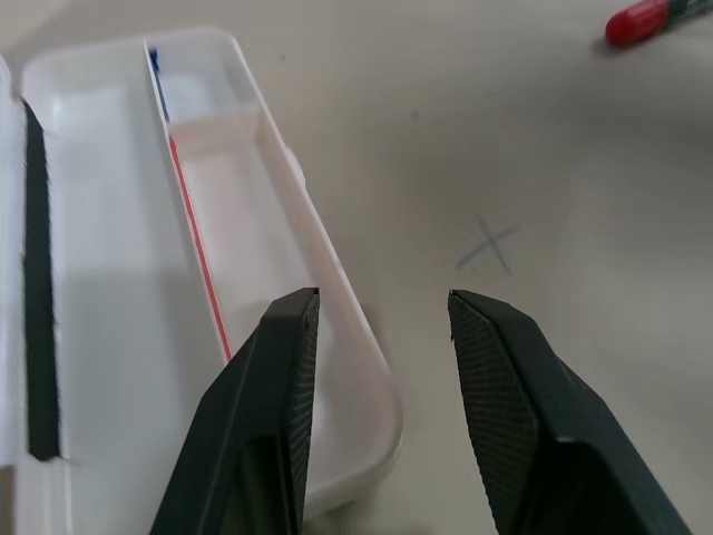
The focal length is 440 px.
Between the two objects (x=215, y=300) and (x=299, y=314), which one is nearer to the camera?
(x=299, y=314)

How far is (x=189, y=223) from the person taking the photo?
0.490 ft

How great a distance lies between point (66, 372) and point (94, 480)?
3.6cm

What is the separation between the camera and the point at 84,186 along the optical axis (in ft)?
0.553

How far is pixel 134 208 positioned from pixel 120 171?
23 mm

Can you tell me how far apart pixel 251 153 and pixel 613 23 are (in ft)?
0.667

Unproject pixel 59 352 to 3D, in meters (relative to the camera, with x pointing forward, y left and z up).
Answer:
(0.136, 0.092, -0.026)

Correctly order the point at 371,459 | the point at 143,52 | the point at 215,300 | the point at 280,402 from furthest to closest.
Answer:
1. the point at 143,52
2. the point at 215,300
3. the point at 371,459
4. the point at 280,402

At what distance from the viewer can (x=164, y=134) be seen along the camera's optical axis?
183 mm

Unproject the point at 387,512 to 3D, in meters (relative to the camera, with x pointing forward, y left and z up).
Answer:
(0.102, -0.008, -0.057)

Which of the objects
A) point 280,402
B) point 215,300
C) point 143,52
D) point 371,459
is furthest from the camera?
point 143,52

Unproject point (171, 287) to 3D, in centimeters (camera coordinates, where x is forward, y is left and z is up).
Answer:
(14.4, 6.0, -0.6)

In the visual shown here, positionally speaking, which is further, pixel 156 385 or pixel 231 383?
pixel 156 385

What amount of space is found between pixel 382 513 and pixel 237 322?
0.229ft

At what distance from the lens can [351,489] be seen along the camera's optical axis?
10.3 centimetres

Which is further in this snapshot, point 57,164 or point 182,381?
point 57,164

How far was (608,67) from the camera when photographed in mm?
222

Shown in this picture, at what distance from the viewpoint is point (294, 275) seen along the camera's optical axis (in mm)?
156

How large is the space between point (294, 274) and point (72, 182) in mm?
96

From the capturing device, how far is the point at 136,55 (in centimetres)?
20.5

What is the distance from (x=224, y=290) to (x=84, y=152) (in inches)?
3.70

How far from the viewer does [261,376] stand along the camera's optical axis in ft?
0.221

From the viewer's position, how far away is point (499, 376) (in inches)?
2.82
